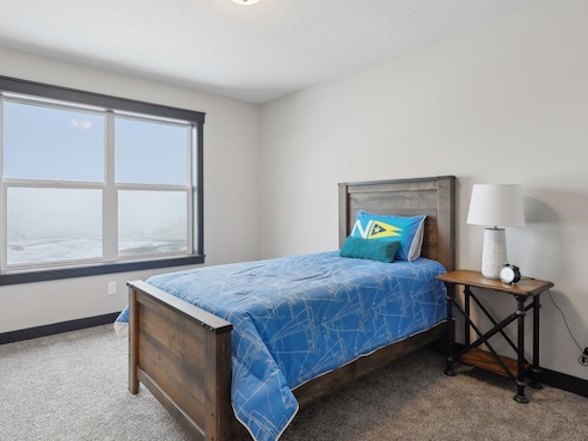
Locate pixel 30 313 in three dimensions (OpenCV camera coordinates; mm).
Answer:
(-2315, 818, 2967)

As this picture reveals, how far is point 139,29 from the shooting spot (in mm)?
2633

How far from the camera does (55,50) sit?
2.91 metres

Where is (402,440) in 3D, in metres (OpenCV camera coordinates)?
(0.52, 1.08, 1.85)

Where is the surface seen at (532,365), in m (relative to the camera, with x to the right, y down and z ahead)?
(1.55, 0.95, 2.55)

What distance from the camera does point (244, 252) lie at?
4612 millimetres

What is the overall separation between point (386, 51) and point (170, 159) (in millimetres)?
2464

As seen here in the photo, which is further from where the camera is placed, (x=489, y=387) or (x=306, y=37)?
(x=306, y=37)

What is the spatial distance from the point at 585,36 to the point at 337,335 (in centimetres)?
238

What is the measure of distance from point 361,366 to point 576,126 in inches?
78.6

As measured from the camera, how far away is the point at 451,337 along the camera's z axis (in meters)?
2.64

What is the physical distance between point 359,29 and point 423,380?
8.40 feet

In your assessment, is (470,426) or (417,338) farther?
(417,338)

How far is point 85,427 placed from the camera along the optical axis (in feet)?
5.93

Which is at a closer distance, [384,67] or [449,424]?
[449,424]

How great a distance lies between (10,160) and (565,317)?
435 centimetres

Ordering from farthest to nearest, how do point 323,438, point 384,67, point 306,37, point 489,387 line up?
1. point 384,67
2. point 306,37
3. point 489,387
4. point 323,438

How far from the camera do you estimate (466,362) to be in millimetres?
2594

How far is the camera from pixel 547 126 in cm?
255

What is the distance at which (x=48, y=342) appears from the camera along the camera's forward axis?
2.90 meters

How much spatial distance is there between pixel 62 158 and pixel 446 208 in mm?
3396

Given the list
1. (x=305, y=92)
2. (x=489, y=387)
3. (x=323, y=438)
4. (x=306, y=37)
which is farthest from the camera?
(x=305, y=92)

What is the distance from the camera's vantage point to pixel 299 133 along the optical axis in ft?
13.9
